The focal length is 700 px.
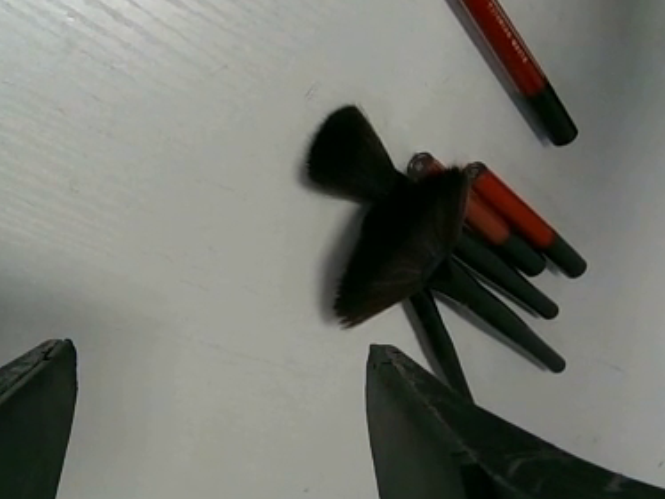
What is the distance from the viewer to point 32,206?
226 mm

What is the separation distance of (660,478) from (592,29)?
1.177ft

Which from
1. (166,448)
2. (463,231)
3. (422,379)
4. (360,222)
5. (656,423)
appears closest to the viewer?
(422,379)

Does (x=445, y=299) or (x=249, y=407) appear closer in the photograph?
(x=249, y=407)

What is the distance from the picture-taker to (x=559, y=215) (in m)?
0.385

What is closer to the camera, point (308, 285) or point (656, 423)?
point (308, 285)

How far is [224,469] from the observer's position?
30.7 centimetres

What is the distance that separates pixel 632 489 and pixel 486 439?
2.0 centimetres

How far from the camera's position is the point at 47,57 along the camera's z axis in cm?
21.5

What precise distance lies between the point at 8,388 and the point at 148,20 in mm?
160

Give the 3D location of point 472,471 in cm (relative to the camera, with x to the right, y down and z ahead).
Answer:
(1.6, 2.6, 8.2)

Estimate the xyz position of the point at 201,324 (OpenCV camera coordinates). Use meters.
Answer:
(-0.053, 0.030, 0.277)

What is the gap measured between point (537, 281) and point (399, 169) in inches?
4.84

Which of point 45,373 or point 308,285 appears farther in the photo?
point 308,285

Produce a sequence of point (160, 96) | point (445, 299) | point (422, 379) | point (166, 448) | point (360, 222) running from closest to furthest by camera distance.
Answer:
1. point (422, 379)
2. point (160, 96)
3. point (166, 448)
4. point (360, 222)
5. point (445, 299)

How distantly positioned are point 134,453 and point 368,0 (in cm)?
20.4

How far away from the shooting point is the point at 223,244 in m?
0.272

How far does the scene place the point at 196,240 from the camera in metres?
0.266

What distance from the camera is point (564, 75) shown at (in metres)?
0.354

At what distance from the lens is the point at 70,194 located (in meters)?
0.232

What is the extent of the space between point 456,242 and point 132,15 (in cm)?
16.9

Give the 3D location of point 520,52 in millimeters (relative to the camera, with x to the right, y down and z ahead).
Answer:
(80, -85, 317)

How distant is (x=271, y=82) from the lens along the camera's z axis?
0.867 ft
